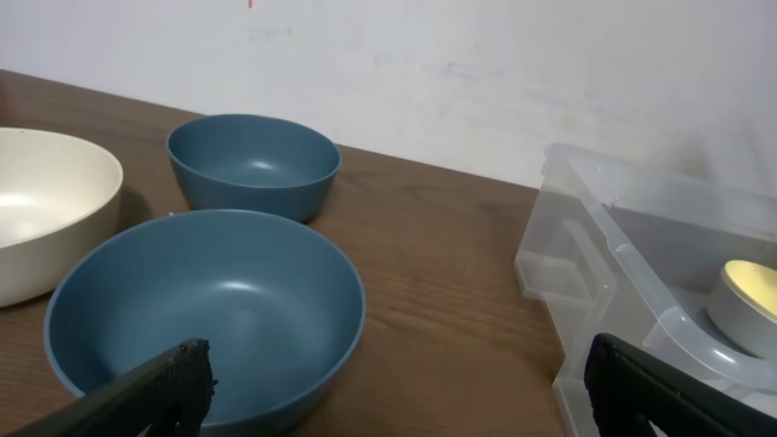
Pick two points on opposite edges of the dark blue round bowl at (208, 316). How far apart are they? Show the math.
Real span ~ 16.9 cm
Edge pixels: (72, 271), (344, 360)
Apparent span = sqrt((344 - 72)**2 + (360 - 271)**2) = 286 px
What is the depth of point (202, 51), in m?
0.550
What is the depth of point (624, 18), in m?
0.497
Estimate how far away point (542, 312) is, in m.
0.378
